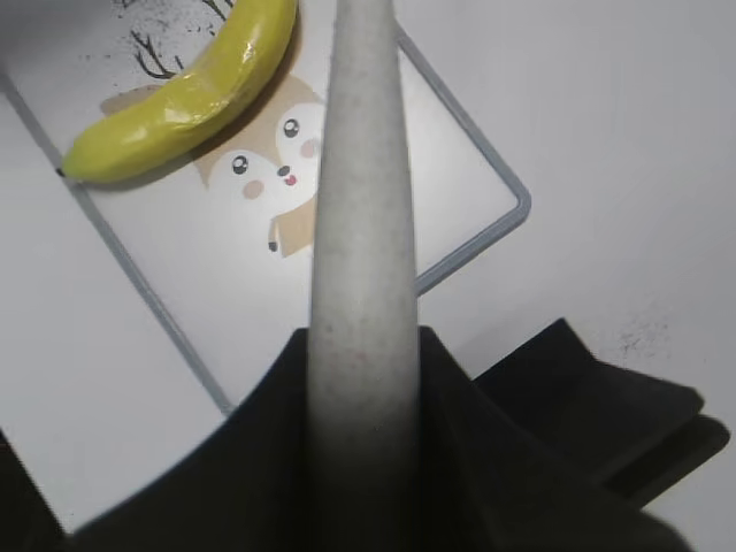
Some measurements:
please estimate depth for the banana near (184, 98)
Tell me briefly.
32.1 cm, roughly.

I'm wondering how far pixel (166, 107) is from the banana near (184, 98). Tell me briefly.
Looks like 1.1 cm.

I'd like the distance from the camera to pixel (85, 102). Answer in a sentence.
The camera is 35.6 cm from pixel (85, 102).

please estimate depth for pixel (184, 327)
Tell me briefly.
Estimated at 34.4 cm.

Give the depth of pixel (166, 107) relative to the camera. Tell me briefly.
32.0 cm from the camera.

